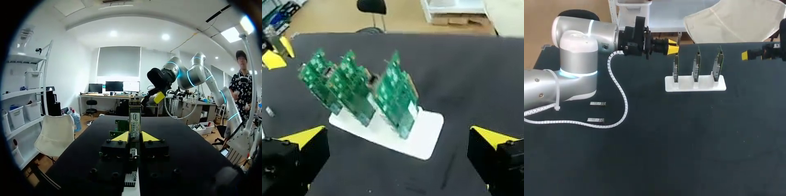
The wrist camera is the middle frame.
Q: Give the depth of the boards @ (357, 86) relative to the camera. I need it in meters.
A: 0.289m
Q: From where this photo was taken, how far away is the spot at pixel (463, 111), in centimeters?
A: 31.0cm
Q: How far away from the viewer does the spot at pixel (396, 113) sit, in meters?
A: 0.251m
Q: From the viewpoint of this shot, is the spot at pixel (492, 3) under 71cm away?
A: no
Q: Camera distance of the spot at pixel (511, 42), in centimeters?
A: 34.3cm
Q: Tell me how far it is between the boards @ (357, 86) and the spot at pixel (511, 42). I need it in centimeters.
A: 32.3cm
